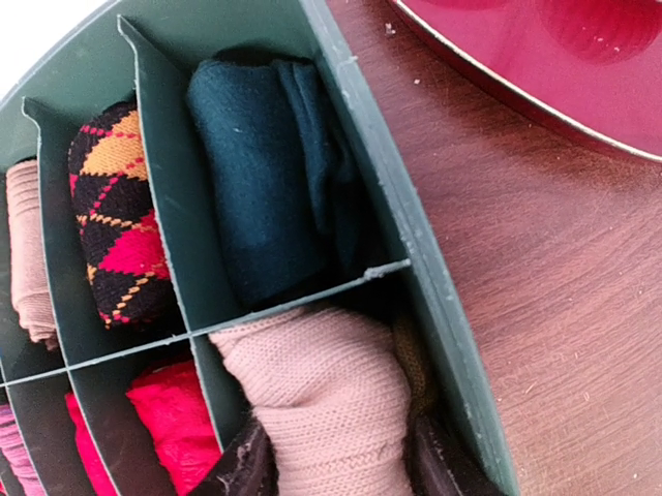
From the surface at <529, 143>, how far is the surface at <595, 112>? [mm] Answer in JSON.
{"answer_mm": 45}

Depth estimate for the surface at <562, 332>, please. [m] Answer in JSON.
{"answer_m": 0.130}

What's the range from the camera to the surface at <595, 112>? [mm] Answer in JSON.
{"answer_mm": 132}

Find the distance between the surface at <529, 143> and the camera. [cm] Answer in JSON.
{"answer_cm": 13.9}

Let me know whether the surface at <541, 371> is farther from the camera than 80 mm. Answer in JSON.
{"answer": true}

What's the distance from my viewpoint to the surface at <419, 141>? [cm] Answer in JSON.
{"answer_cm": 14.8}

